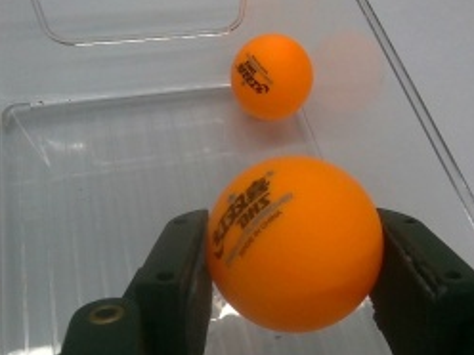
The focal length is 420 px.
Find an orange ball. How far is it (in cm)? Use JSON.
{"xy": [293, 241], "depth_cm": 7.2}
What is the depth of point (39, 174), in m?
0.194
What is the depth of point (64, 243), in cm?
18.3
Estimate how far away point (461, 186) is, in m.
0.225
